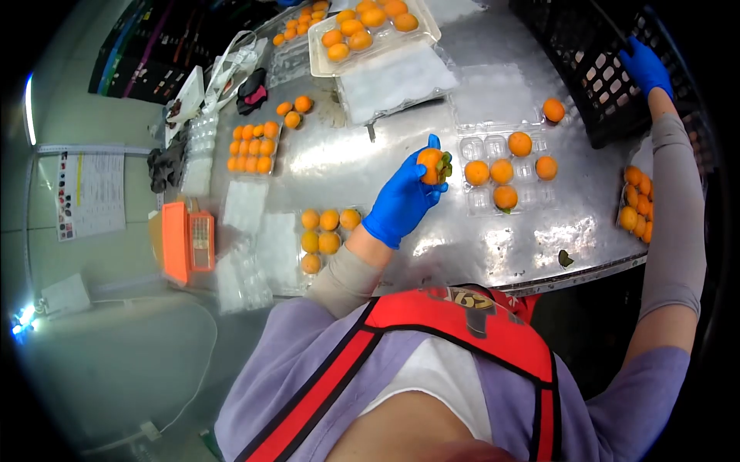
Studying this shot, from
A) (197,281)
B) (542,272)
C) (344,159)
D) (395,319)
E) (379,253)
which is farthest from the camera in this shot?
(197,281)

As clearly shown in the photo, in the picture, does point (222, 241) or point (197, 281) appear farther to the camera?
point (197, 281)

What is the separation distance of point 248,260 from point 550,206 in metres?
0.77

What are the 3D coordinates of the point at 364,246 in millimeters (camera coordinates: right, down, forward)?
(6, 27, 342)

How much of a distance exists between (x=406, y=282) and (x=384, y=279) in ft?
0.18

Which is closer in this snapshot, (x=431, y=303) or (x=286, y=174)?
(x=431, y=303)

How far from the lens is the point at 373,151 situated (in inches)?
20.69

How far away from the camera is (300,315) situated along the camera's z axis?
286 millimetres

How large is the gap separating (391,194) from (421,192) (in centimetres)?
6.6

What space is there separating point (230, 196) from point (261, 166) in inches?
7.02

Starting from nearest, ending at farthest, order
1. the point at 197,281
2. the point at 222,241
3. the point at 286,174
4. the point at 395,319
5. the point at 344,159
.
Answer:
the point at 395,319
the point at 344,159
the point at 286,174
the point at 222,241
the point at 197,281

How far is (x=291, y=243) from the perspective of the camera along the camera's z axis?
606mm

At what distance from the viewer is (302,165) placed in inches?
23.33

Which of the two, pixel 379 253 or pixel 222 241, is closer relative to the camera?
pixel 379 253

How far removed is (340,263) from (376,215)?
0.299 ft

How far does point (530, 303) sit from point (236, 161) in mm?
883

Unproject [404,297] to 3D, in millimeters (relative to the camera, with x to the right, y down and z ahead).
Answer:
(51, 81, 261)

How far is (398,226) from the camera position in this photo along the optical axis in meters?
0.34

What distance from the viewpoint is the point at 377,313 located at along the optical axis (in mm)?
236

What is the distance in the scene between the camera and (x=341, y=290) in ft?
1.14

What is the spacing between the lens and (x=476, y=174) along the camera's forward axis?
1.354ft

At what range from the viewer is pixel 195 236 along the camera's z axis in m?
0.71

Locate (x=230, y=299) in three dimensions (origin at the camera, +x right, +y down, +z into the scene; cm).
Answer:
(-43.5, 24.2, 68.1)
